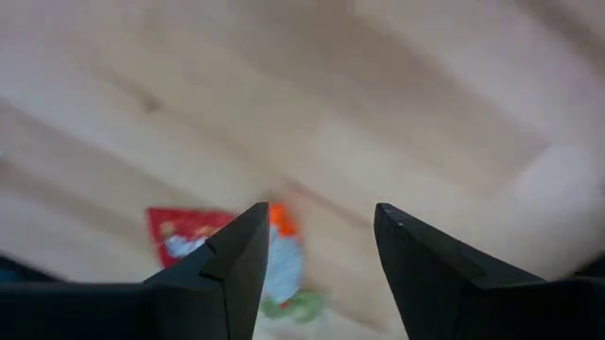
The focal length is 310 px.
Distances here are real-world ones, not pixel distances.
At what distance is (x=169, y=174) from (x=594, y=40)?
21.7 centimetres

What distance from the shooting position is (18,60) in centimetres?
15.8

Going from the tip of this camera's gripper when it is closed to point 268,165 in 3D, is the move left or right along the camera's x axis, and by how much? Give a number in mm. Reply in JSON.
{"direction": "left", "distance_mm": 28}

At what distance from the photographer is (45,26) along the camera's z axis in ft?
0.485

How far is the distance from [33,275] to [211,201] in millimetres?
182

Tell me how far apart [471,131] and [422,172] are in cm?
3.1

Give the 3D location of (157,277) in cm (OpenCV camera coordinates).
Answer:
(-2.8, 2.1, 6.0)

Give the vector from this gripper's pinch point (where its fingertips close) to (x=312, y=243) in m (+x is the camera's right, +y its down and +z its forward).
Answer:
(-0.003, 0.030, 0.091)

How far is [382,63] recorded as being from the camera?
14.1 cm

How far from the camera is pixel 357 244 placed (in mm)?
197

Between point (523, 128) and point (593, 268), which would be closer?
point (523, 128)

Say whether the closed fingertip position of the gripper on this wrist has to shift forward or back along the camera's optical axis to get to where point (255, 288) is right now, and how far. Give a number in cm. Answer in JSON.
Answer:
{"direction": "back", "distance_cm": 2.5}

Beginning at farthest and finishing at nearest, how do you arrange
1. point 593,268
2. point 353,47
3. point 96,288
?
point 593,268 → point 353,47 → point 96,288

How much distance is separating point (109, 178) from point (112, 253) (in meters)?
0.069

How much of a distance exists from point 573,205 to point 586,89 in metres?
0.067

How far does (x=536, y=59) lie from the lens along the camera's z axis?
13.4 centimetres

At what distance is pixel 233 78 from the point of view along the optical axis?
152mm

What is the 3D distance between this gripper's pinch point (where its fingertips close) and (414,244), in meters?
0.035

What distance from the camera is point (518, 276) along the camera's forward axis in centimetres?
6.1

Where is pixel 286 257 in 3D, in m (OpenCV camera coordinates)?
(-0.008, 0.053, 0.184)

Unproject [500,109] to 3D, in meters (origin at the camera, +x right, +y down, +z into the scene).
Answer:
(0.096, -0.028, 0.146)

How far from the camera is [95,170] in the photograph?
0.189 metres

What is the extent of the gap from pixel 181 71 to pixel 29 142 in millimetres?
112

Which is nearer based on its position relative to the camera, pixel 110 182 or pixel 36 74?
pixel 36 74

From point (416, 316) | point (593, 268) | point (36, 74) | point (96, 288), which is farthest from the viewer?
point (593, 268)

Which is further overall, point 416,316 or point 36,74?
point 36,74

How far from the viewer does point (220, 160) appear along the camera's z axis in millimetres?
176
